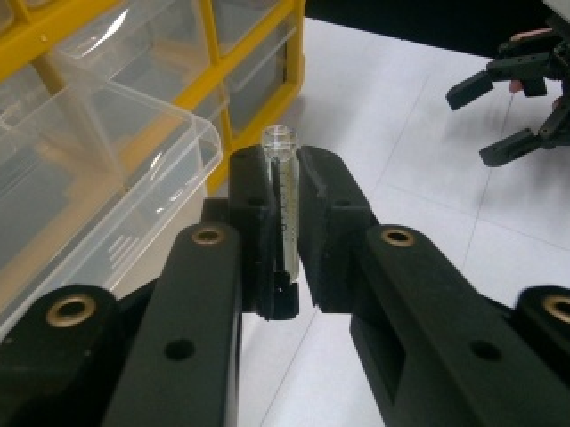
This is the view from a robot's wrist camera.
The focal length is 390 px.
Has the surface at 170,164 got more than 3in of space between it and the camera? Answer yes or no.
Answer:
yes
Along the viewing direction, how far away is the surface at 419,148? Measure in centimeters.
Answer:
41.3cm
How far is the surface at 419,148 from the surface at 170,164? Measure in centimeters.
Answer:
33.4cm
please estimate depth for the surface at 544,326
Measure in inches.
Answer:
2.5in
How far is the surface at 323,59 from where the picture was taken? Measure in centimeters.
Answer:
50.5cm
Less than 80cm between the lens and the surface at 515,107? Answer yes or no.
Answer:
yes
